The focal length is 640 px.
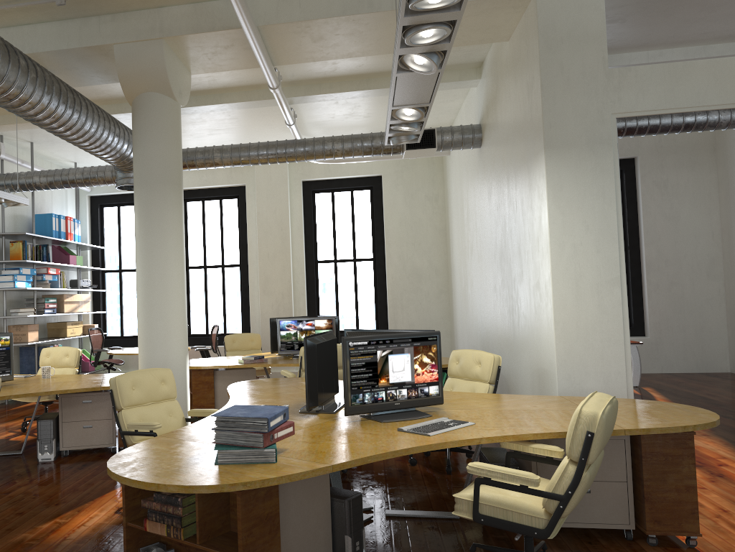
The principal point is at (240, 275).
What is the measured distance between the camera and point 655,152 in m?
11.6

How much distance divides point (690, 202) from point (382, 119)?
6011mm

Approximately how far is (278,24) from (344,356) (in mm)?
3466

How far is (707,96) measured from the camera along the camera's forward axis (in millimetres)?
5261

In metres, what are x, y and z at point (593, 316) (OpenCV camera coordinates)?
(2.98, 0.34, 5.37)

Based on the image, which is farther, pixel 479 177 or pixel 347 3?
pixel 479 177

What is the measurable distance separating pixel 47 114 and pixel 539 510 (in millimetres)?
5142

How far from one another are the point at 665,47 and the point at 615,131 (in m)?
3.41

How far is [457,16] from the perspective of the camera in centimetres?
308

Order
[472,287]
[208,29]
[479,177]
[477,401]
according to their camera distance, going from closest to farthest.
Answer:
[477,401] < [208,29] < [479,177] < [472,287]

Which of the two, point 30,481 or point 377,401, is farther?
point 30,481

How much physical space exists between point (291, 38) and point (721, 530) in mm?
5239

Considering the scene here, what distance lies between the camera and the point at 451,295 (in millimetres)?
11879

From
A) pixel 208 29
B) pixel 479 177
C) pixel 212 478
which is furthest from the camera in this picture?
pixel 479 177

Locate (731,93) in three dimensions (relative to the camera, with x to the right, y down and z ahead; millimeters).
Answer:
(4035, -1494, 5227)

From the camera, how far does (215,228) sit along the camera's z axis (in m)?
19.9

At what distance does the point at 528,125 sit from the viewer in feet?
19.6

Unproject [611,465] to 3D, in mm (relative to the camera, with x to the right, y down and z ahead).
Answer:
(2291, 1166, 3924)

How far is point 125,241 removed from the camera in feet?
63.4

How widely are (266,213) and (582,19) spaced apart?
25.3 feet

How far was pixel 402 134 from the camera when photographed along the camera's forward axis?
5284 millimetres

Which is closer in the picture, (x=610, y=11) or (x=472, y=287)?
(x=610, y=11)

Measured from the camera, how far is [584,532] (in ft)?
13.3
